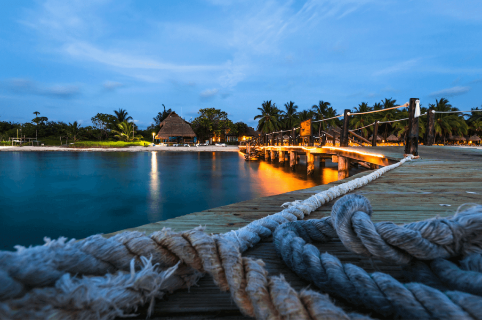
Q1. Could you check which is nearer to the camera, the thick braided rope at (341, 189) or point (476, 233)?
a. the thick braided rope at (341, 189)
b. point (476, 233)
A1. b

Q2. From where this photo was taken, how far away is point (319, 228)?
a. 1.79m
b. 3.89m
A2. a

Q3. So how far away from us is point (320, 260) in this picture?
a. 1.58m
b. 0.43m
c. 0.83m
A3. a

Q4. Give me the range from the camera to point (359, 238).
a. 0.43m
b. 1.58m
c. 0.82m
A4. b

Q5. What's the distance between the thick braided rope at (341, 189) and point (476, 233)?
a. 0.60m
b. 2.05m
c. 1.11m
d. 3.79m
A5. c

